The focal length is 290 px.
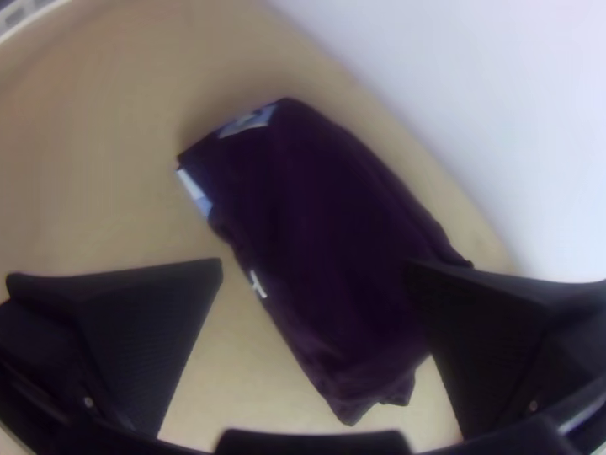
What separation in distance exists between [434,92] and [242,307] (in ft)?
1.411

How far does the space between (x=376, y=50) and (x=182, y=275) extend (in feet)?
1.679

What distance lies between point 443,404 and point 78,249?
418 millimetres

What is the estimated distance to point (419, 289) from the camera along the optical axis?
0.093 meters

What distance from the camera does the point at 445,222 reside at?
0.337m

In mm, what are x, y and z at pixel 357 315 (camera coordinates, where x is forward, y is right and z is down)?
(214, 41, 69)

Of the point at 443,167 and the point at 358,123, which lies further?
the point at 443,167

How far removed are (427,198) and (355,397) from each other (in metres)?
0.253

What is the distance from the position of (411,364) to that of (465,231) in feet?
0.699

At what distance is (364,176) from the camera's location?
9.68 inches

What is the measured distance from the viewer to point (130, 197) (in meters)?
0.259

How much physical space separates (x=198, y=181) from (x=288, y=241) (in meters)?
0.100

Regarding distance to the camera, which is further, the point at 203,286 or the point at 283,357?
the point at 283,357

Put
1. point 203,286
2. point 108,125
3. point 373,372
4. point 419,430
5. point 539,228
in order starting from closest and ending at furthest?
point 203,286, point 373,372, point 419,430, point 108,125, point 539,228

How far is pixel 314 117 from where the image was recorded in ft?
0.866

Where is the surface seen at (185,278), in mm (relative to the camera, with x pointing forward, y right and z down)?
(81, -35, 16)

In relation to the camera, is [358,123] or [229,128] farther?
[358,123]

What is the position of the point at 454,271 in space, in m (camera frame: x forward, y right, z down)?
(0.077, 0.044, 0.014)

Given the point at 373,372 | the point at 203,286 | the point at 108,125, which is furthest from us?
the point at 108,125

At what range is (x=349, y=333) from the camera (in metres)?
0.209

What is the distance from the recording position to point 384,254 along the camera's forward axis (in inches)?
9.16

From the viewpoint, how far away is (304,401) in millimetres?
233

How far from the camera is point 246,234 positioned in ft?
0.780
